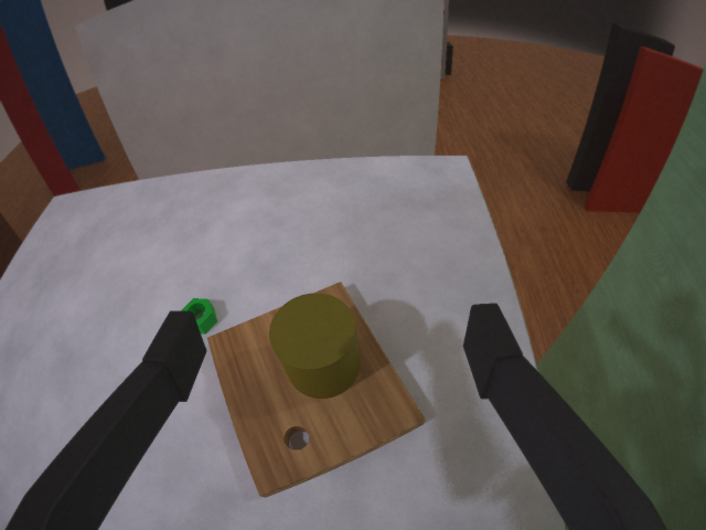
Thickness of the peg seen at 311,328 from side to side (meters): 0.050
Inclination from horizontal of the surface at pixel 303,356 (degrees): 0
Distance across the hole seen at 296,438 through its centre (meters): 0.016
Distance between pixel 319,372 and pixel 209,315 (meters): 0.125
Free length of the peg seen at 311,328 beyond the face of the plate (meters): 0.048
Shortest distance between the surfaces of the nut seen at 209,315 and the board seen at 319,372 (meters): 0.013
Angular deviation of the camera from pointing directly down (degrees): 40
